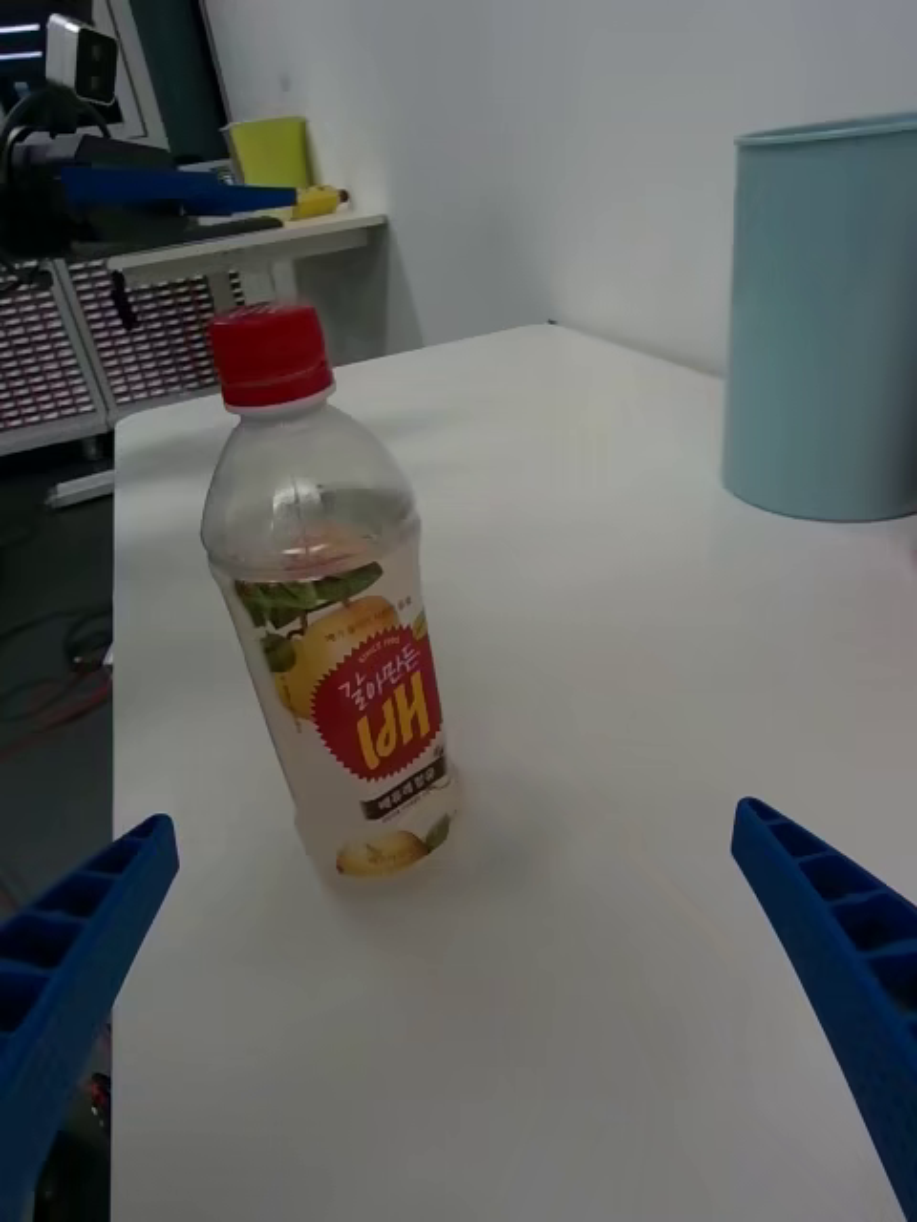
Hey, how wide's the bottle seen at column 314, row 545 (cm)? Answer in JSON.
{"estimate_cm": 5.9}
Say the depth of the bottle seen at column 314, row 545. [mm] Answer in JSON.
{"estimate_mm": 212}
